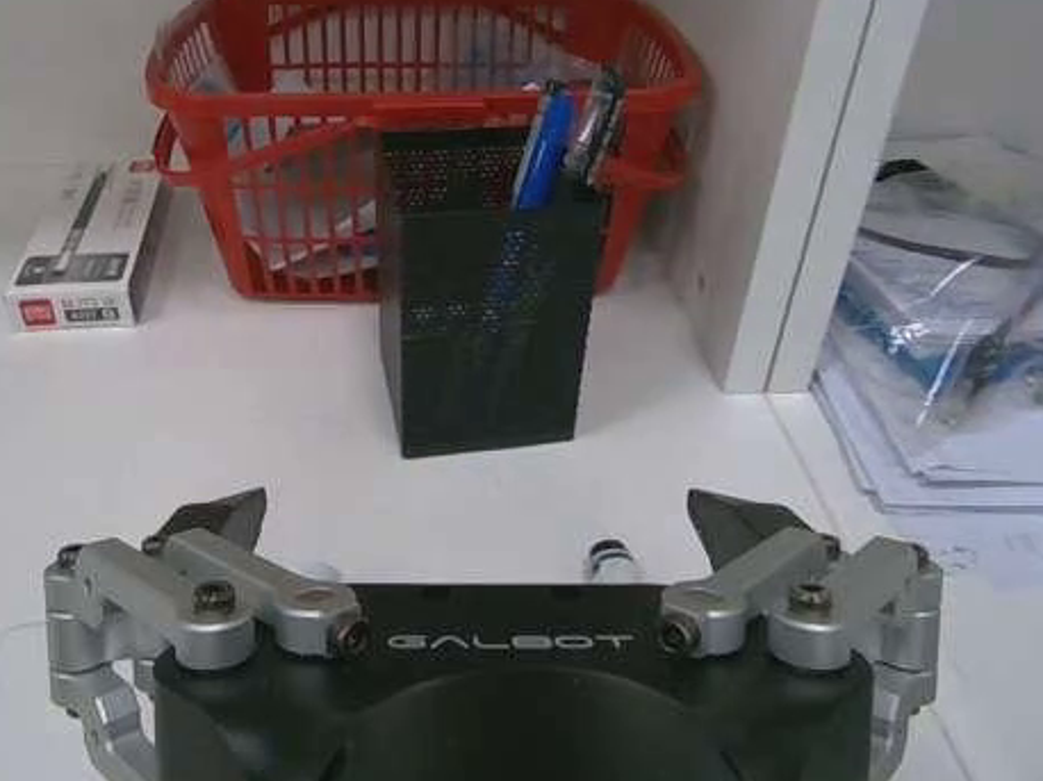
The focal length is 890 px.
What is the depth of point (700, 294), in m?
0.42
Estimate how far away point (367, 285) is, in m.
0.44
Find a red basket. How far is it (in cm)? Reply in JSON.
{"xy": [438, 46], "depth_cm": 52.5}
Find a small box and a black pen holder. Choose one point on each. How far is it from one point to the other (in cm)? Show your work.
Small box: at (85, 272), depth ≈ 42.6 cm
Black pen holder: at (483, 283), depth ≈ 31.8 cm
Gap across the image ≈ 18.5 cm
Depth gap = 42.6 - 31.8 = 10.8 cm
Straight-line distance = √(gap across the image² + depth gap²) = √(18.5² + 10.8²) = 21.4 cm
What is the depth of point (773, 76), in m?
0.33
